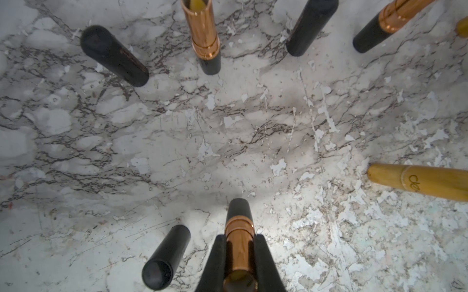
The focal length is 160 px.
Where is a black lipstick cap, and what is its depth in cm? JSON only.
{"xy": [101, 46], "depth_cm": 10.1}
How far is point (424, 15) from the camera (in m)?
0.159
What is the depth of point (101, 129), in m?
0.146
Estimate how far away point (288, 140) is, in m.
0.153
